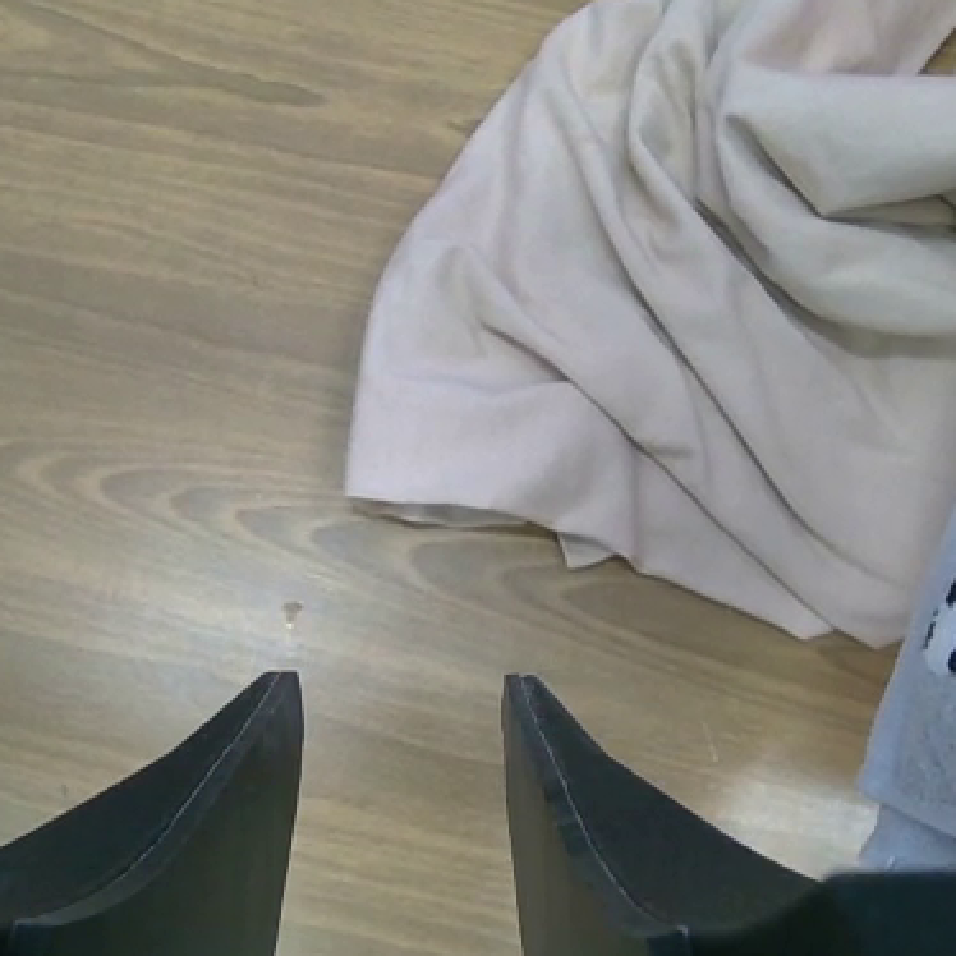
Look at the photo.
Horizontally in the image, which side of the gripper is the beige cloth at (704, 318) on?
Right
Is 0.12 metres forward too far, in the sense that the gripper's fingertips would go past the beige cloth at (704, 318)?
No
